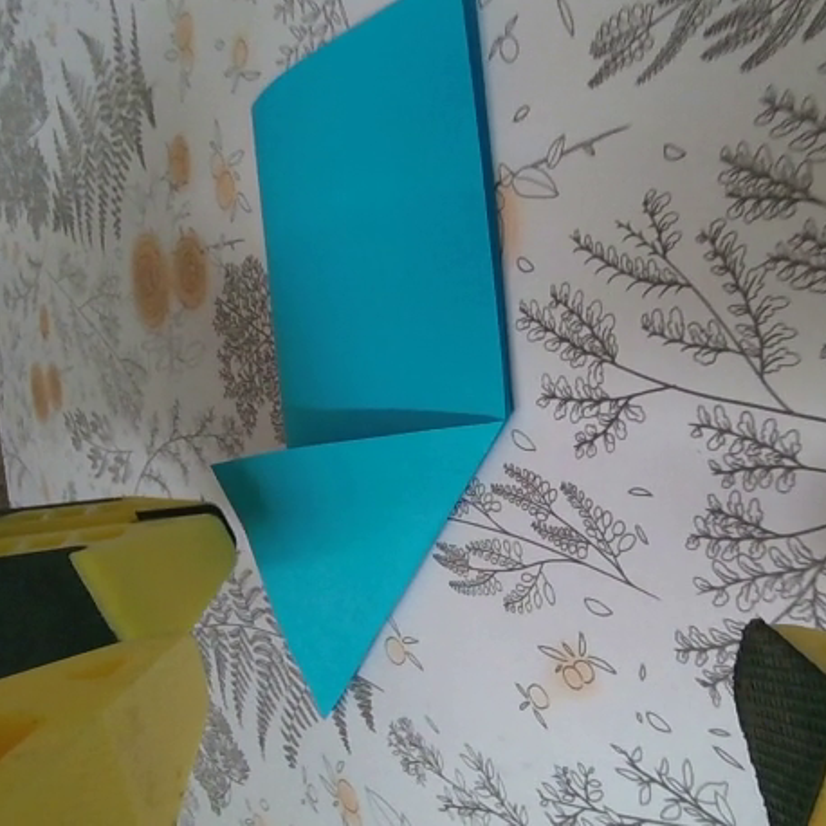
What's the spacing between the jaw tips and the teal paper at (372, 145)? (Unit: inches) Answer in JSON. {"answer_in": 5.0}
